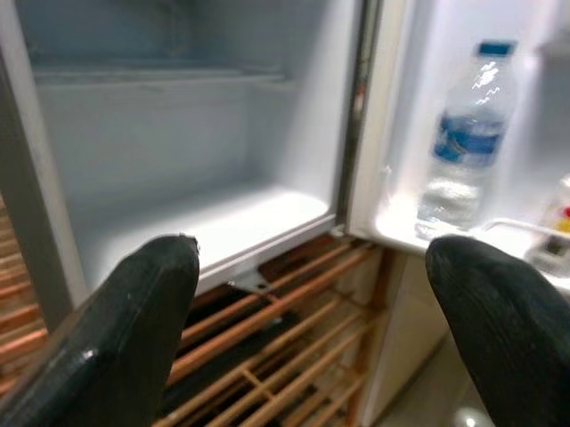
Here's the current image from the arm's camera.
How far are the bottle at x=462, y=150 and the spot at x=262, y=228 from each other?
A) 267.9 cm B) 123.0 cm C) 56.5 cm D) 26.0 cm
D) 26.0 cm

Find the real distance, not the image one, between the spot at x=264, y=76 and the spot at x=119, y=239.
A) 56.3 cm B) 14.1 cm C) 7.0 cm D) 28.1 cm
D) 28.1 cm

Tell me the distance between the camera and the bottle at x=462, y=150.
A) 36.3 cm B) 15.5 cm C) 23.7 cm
A) 36.3 cm

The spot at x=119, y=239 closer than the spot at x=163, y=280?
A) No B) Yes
A) No

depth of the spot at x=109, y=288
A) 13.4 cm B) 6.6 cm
B) 6.6 cm

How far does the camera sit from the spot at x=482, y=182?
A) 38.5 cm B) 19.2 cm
A) 38.5 cm

